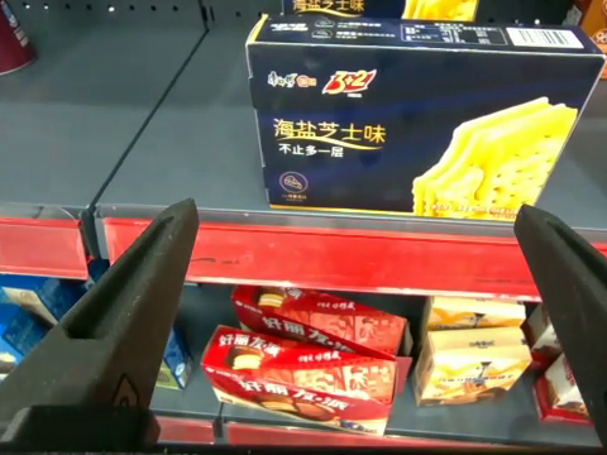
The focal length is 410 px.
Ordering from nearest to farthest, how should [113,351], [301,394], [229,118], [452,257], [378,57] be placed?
[113,351] < [378,57] < [452,257] < [229,118] < [301,394]

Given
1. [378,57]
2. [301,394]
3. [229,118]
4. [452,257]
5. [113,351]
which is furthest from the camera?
[301,394]

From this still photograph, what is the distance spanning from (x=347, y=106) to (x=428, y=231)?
0.088 m

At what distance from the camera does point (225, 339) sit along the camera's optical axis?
513 mm

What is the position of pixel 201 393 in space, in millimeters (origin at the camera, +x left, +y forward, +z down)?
(140, 580, 230)

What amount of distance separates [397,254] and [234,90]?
0.205 m

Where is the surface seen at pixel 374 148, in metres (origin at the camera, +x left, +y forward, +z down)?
(-0.037, 0.210, -0.041)

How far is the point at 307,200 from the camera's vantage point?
0.242 m

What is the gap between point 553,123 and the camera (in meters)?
0.186

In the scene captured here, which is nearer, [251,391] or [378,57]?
[378,57]

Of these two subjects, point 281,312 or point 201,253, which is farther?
point 281,312

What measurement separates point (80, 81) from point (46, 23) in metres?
0.147

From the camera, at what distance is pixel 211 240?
25.4 cm

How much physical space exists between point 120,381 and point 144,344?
1.0cm

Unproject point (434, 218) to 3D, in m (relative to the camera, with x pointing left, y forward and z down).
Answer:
(-0.076, 0.237, -0.006)

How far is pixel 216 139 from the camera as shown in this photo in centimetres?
30.4

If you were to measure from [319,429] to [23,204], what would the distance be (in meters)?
0.432

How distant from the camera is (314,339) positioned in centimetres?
52.7

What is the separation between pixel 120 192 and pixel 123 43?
0.225m

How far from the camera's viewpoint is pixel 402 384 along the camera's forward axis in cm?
52.2

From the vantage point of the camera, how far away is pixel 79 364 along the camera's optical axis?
72mm

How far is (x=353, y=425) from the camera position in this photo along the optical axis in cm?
51.0
